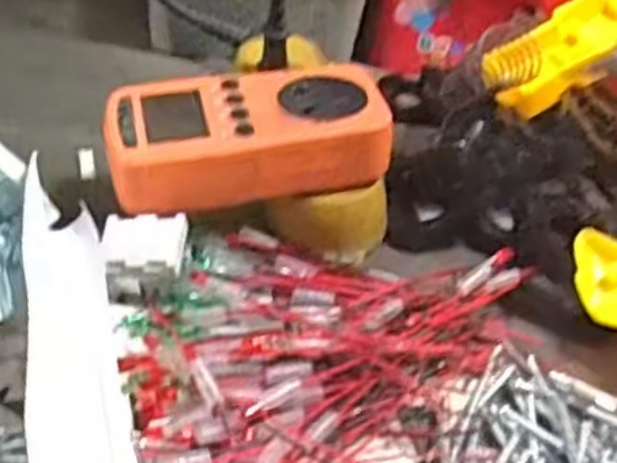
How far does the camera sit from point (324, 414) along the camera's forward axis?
13.30 inches

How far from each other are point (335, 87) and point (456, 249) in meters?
0.11

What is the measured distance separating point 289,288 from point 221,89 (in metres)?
0.10

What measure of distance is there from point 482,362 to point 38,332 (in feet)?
0.62

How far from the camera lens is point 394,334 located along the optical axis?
38.2 centimetres

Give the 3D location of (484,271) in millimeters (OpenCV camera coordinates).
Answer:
(81, 18, 417)

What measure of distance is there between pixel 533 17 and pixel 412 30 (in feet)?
0.26

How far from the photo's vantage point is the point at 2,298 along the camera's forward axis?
32.3 cm

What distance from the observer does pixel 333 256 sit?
428 millimetres

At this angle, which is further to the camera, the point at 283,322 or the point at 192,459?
the point at 283,322

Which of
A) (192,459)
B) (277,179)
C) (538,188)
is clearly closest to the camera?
(192,459)

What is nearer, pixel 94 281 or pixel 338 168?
pixel 94 281

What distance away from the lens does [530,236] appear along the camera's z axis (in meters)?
0.46

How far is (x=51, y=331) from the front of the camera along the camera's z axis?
300 mm

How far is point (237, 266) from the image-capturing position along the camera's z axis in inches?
16.14

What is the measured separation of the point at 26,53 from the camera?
1.894 ft

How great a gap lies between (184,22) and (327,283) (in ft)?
0.88

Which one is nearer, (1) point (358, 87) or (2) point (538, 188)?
(1) point (358, 87)

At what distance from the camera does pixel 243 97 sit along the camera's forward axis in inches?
16.54

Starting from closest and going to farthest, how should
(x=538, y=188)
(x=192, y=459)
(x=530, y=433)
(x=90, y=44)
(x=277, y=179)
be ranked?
(x=192, y=459)
(x=530, y=433)
(x=277, y=179)
(x=538, y=188)
(x=90, y=44)

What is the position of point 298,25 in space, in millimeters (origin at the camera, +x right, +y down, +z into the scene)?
(-6, -139, 605)

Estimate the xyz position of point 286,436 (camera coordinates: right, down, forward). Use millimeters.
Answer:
(-8, 74, 323)

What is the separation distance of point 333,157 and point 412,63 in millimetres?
247
